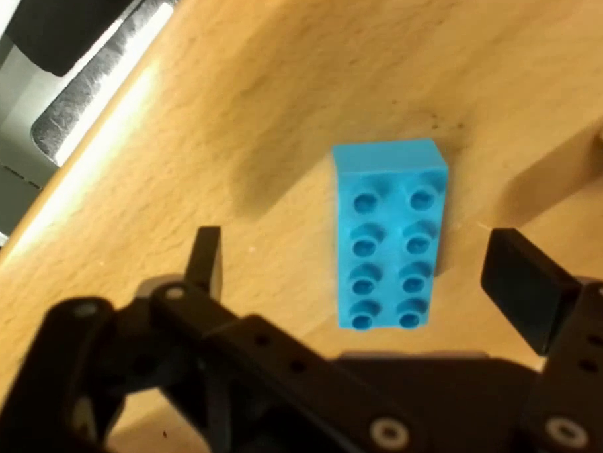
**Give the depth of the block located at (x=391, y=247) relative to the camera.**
It's about 0.153 metres away.

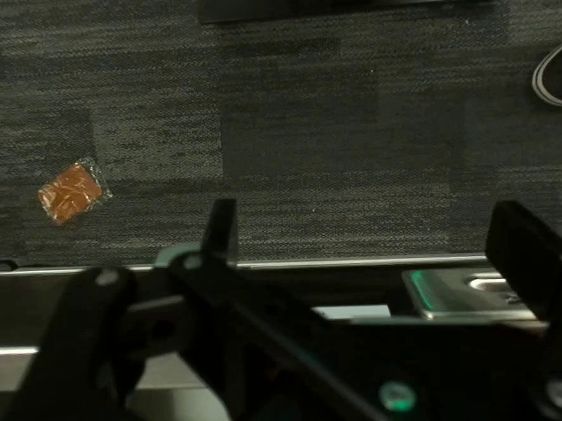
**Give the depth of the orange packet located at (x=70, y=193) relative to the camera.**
It's about 1.157 metres away.

